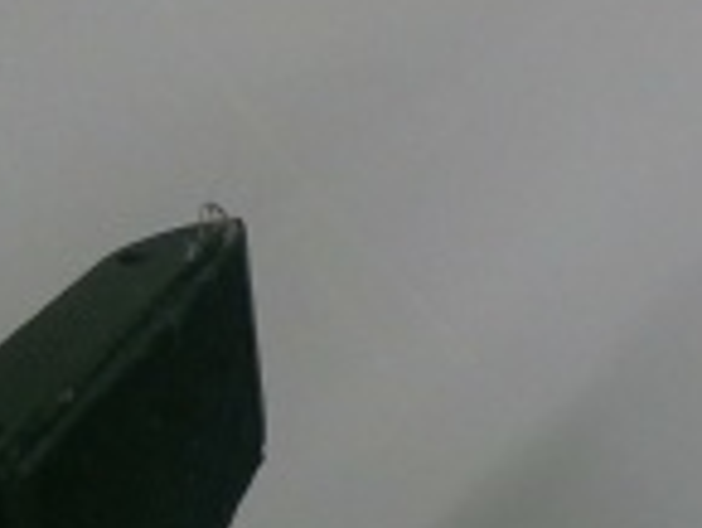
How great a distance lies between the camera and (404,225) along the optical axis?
181 millimetres

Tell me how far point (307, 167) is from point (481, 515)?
0.070 m

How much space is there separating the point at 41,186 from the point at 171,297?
0.388 feet

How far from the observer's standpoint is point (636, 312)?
0.165 metres

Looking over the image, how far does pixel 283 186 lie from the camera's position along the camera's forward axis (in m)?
0.189

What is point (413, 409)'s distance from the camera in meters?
0.163

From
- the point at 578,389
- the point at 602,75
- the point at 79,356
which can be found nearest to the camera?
the point at 79,356

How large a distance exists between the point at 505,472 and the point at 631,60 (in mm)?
84

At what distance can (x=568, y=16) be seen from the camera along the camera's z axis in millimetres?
200

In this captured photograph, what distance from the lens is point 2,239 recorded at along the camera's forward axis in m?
0.192

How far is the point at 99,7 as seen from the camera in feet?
0.716

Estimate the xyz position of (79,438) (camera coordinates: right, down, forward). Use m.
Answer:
(-0.017, 0.011, 0.074)

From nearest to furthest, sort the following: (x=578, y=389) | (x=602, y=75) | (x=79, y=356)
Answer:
(x=79, y=356) → (x=578, y=389) → (x=602, y=75)

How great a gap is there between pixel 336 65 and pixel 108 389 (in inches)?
5.26

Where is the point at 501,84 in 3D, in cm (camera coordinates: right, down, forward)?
(2.8, -3.3, 19.4)

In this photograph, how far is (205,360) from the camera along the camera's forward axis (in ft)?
0.296

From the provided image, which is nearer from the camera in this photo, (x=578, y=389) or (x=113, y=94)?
(x=578, y=389)

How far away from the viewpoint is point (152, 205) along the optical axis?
191 millimetres

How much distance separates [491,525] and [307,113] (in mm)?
84

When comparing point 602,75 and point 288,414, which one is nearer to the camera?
point 288,414

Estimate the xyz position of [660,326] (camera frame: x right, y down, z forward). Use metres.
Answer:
(0.049, 0.010, 0.163)

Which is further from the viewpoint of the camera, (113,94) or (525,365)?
(113,94)

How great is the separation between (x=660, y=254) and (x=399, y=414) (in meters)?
0.050
